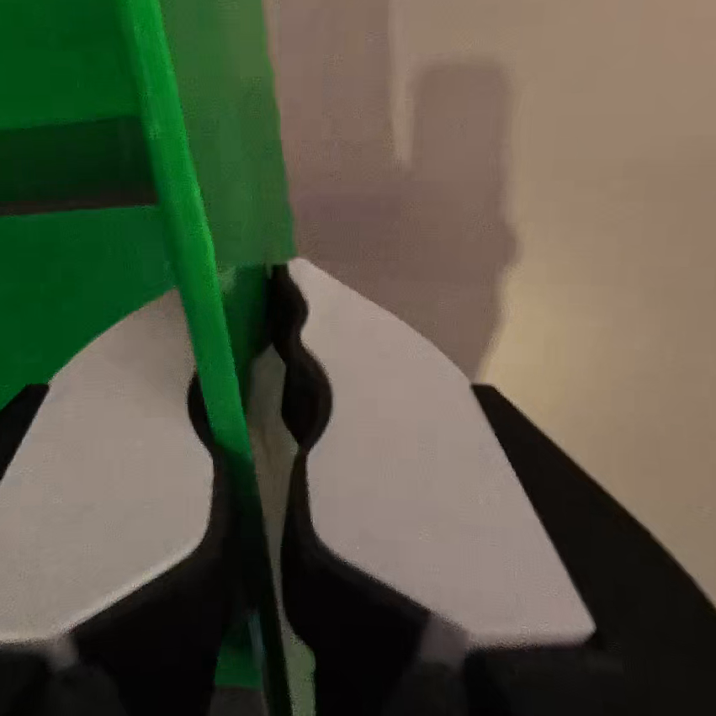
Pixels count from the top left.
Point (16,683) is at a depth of 0.059 m.
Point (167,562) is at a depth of 0.070 m.
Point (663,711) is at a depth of 0.065 m.
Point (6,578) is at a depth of 0.067 m.
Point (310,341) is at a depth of 0.105 m.
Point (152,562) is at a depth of 0.070 m.
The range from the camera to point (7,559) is 0.068 m.
